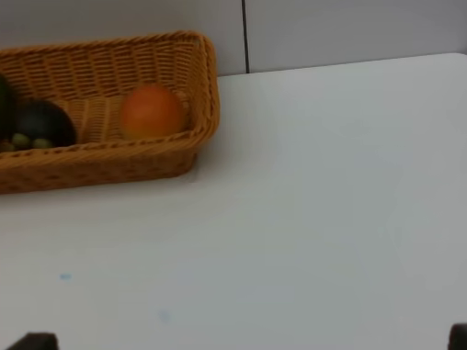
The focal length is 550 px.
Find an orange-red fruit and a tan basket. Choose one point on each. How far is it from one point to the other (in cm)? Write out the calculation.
Orange-red fruit: at (153, 113), depth ≈ 54.1 cm
Tan basket: at (85, 76), depth ≈ 62.8 cm
Offset across the image ≈ 10.6 cm
Depth offset = 62.8 - 54.1 = 8.7 cm
Straight-line distance = sqrt(offset across the image^2 + depth offset^2) = sqrt(10.6^2 + 8.7^2) = 13.7 cm
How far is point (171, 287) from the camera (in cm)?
46.2
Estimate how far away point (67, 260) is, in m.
0.492
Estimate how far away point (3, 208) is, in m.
0.545
